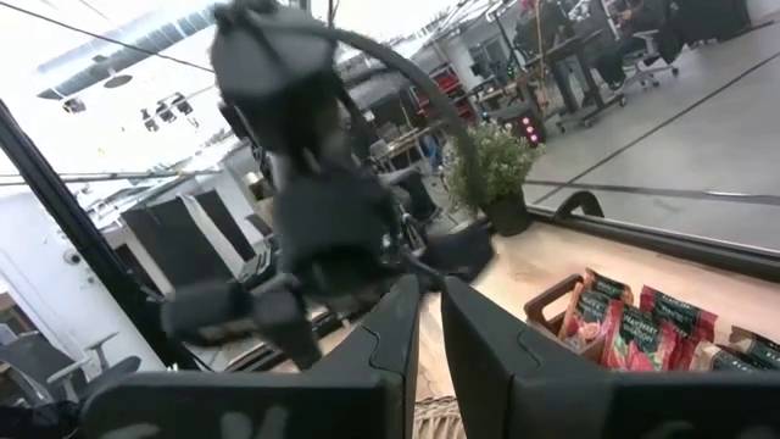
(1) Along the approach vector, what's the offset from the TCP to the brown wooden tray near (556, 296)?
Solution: 10.3 in in the pointing direction.
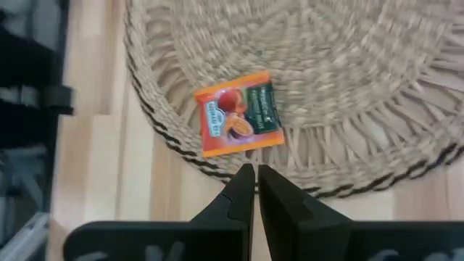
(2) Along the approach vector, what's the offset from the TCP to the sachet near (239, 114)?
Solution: 4.3 in in the pointing direction.
